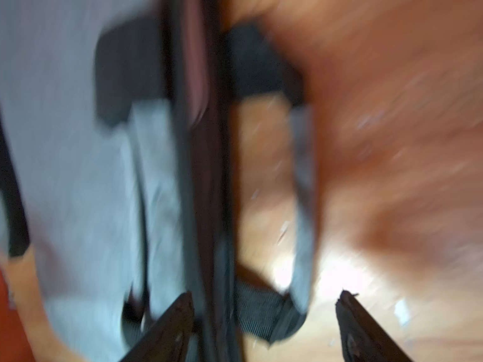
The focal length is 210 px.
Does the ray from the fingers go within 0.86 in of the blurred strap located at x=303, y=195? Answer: no
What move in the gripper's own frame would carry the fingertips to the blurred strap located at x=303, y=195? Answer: right: 0.8 in, up: 1.1 in and forward: 1.8 in
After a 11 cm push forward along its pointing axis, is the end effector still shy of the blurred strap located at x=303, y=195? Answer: no
